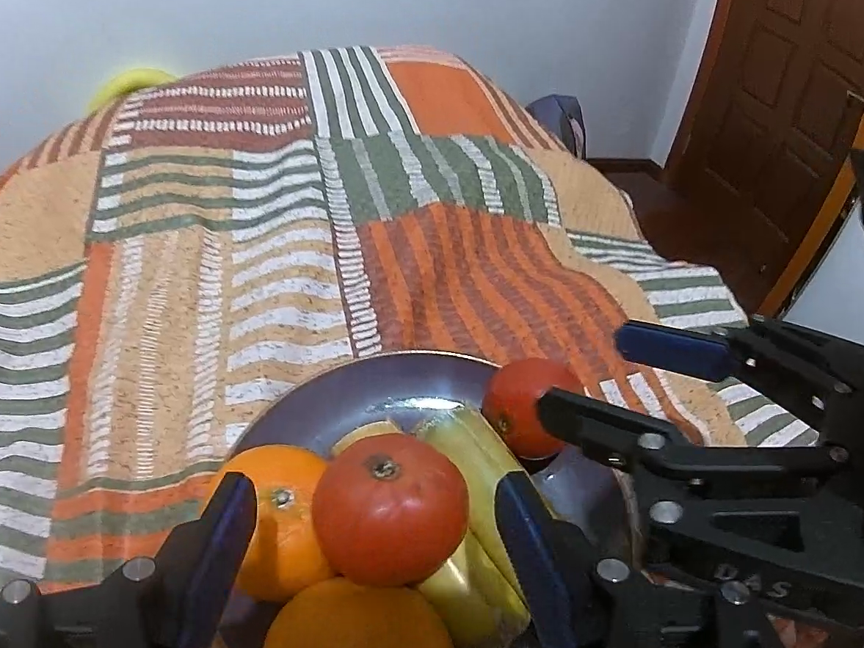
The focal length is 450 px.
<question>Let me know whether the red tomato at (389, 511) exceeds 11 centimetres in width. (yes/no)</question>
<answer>no</answer>
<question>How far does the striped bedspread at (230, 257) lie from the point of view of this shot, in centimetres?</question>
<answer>About 30.5 centimetres.</answer>
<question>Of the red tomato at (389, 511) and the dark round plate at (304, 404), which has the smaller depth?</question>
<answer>That would be the red tomato.</answer>
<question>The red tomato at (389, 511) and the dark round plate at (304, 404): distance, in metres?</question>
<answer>Roughly 0.107 metres in a straight line.</answer>
